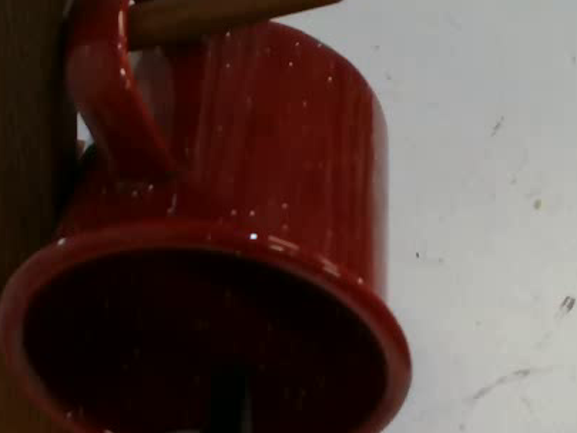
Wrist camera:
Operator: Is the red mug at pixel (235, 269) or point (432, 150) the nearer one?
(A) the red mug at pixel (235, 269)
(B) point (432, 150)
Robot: A
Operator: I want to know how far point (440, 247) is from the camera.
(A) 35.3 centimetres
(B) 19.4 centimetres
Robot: A
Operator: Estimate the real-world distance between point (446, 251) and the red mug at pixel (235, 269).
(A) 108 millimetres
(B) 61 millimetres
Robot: A
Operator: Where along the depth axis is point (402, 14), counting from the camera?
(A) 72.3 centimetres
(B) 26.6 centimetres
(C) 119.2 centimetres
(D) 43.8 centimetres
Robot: D
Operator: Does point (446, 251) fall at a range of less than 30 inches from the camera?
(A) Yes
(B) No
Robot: A
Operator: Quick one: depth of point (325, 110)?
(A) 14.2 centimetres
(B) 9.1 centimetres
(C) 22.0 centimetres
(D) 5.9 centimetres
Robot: C
